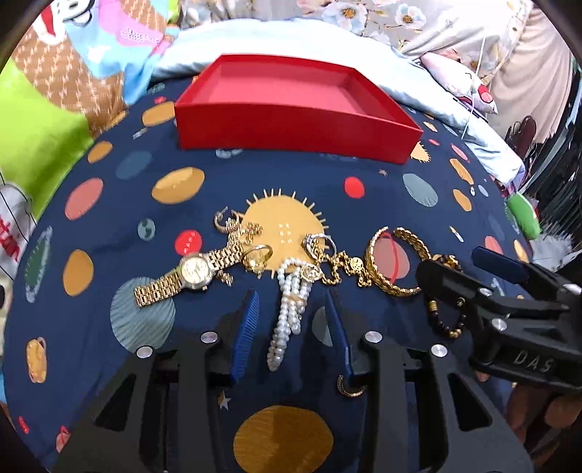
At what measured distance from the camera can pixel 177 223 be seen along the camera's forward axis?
14.4cm

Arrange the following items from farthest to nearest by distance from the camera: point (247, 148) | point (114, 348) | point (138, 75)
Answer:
point (138, 75), point (247, 148), point (114, 348)

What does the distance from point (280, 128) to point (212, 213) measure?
9.5cm

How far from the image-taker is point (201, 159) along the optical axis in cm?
18.3

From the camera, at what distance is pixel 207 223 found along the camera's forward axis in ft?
0.488

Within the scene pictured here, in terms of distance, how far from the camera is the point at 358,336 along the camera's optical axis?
7.7cm

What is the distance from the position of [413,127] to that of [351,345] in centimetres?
21.2

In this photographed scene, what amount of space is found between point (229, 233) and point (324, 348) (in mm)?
94

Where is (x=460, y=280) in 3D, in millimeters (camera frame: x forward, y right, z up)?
(87, 85, -22)

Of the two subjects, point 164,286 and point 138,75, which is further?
point 138,75

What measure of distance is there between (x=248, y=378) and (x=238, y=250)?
0.077 meters

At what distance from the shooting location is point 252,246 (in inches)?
5.73

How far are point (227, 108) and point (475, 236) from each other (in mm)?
285

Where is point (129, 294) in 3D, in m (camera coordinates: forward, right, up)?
(0.111, -0.101, -0.037)

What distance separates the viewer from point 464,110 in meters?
0.534

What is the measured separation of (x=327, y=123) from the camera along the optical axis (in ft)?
0.586

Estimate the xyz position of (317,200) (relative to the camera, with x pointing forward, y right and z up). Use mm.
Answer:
(175, 21, 29)

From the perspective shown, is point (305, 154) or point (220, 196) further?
point (305, 154)

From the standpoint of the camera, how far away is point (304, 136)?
0.190 m

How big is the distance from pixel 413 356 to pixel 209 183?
17.4cm

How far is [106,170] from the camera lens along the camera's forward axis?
0.162 meters

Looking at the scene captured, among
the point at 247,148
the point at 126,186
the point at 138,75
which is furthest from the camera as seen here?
the point at 138,75

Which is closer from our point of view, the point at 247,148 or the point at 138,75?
the point at 247,148
